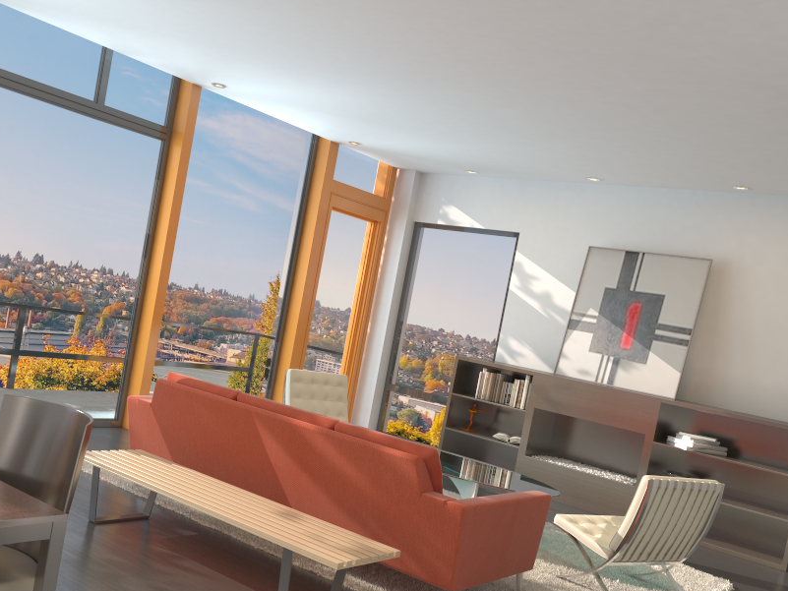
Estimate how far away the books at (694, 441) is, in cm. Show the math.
Endpoints: (674, 437), (721, 446)
Real size ≈ 41.7 cm
Size in pixels = √((721 - 674)² + (446 - 437)²) = 48 px
Focal length ≈ 870 px
Distance = focal length · real size / size in pixels = 870 · 41.7 / 48 = 755.8 cm
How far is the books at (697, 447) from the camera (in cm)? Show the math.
Endpoints: (668, 442), (726, 452)
Real size ≈ 52.1 cm
Size in pixels = √((726 - 668)² + (452 - 442)²) = 59 px
Distance = focal length · real size / size in pixels = 870 · 52.1 / 59 = 768.3 cm
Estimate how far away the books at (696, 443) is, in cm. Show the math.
Endpoints: (666, 438), (726, 449)
Real size ≈ 53.9 cm
Size in pixels = √((726 - 666)² + (449 - 438)²) = 61 px
Distance = focal length · real size / size in pixels = 870 · 53.9 / 61 = 768.7 cm
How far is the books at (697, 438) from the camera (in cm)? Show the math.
Endpoints: (676, 434), (720, 443)
Real size ≈ 39.0 cm
Size in pixels = √((720 - 676)² + (443 - 434)²) = 45 px
Distance = focal length · real size / size in pixels = 870 · 39.0 / 45 = 754.0 cm
